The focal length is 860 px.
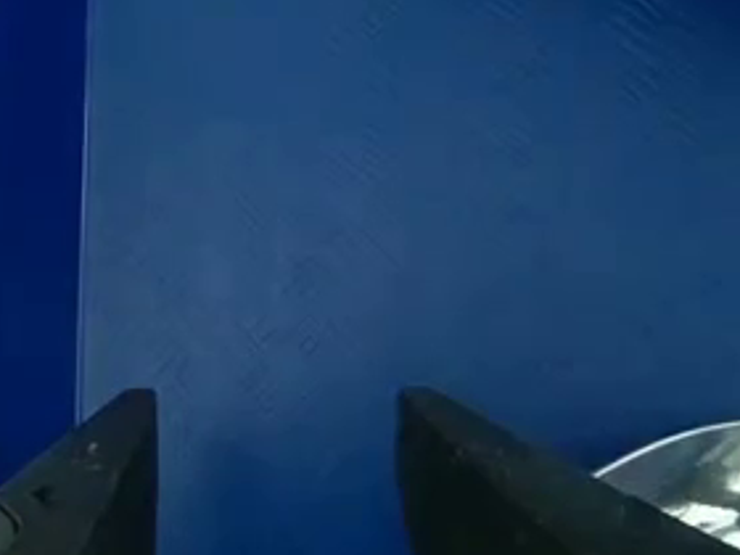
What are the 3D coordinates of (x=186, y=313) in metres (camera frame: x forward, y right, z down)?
(0.137, -0.030, 0.006)

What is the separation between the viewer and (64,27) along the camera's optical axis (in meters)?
0.143

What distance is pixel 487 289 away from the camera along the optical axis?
0.139m

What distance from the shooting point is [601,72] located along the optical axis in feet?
0.478

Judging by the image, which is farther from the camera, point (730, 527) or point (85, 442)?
point (730, 527)

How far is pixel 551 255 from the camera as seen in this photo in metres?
0.140

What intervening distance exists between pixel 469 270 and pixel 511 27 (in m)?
0.041

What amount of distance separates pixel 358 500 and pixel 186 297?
0.042 metres

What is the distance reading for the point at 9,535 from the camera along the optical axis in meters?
0.063

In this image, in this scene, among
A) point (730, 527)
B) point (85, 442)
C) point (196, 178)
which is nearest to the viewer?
point (85, 442)

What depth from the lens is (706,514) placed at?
122mm

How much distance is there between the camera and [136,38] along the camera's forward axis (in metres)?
0.147

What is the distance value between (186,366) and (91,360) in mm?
16

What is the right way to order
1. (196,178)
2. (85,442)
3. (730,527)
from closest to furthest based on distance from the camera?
(85,442) < (730,527) < (196,178)

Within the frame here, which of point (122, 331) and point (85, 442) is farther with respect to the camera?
point (122, 331)

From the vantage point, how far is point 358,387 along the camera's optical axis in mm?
135

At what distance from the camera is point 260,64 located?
0.146 meters

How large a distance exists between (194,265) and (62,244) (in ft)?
0.074

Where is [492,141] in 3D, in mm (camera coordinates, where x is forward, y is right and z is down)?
(144, 19, -22)

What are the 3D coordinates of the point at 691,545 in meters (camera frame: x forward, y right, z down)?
(0.071, 0.024, 0.021)

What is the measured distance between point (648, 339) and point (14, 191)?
3.94 inches

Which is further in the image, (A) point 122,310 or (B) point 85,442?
(A) point 122,310

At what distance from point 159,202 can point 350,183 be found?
0.032 meters
